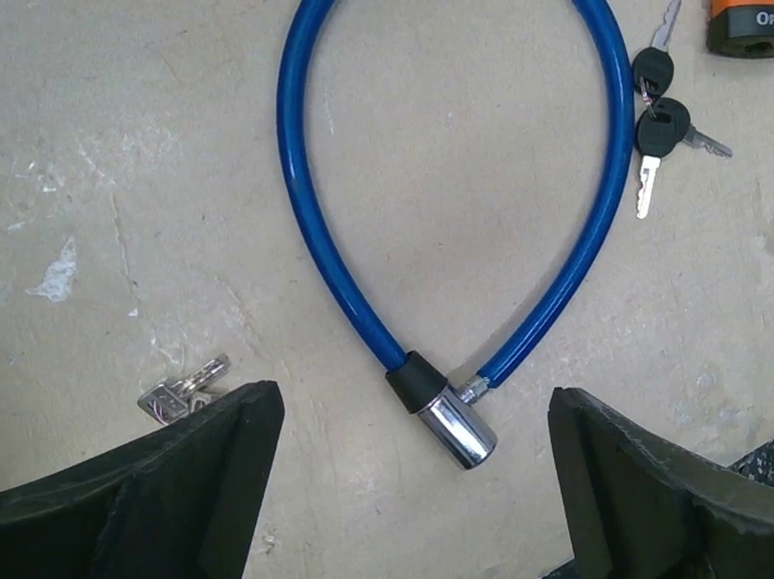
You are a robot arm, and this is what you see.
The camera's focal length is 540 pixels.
If someone wants to set a spoon beside the key at (652,66) on the side opposite the gripper, which side, left or right, in the camera's view should they use?
right
Camera's-eye view: which sideways move, right or left, would carry the gripper clear of the orange padlock?
left
To extend this photo's scene beyond the orange padlock, continuing away from the gripper, should I add canvas on the left or right edge?
right
